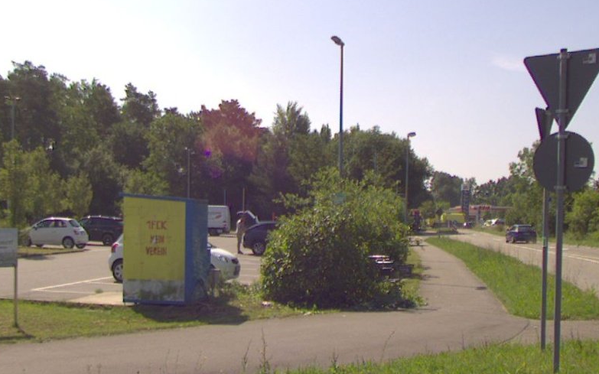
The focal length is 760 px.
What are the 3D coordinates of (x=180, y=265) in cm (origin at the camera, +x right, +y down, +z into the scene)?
(-235, 148, 1463)

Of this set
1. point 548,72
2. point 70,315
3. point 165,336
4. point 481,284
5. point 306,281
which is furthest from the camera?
point 481,284

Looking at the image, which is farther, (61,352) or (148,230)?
(148,230)

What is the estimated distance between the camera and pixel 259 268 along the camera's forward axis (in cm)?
1752

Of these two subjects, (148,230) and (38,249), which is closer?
(148,230)

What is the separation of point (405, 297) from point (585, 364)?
989cm

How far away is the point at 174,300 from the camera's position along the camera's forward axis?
14607mm

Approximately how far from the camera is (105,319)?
516 inches

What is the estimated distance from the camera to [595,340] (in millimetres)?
9933

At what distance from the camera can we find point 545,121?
9.61m

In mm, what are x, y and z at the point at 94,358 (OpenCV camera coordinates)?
(-2525, 2030, 9064)

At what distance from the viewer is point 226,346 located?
10.2 m

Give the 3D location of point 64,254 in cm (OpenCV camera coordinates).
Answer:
(-1029, 283, 3232)

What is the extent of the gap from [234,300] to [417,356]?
7.93 metres

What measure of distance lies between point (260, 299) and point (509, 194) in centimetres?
6652

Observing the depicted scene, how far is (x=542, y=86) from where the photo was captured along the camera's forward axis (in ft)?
26.0

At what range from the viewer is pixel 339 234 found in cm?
1692

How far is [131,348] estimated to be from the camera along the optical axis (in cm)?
993

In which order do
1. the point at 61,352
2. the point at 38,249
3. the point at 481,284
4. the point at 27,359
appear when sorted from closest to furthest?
the point at 27,359, the point at 61,352, the point at 481,284, the point at 38,249

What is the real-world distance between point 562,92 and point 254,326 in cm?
669

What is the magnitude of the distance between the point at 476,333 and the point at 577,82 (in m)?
5.37

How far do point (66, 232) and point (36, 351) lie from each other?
92.1 ft

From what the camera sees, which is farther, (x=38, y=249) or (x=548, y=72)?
(x=38, y=249)
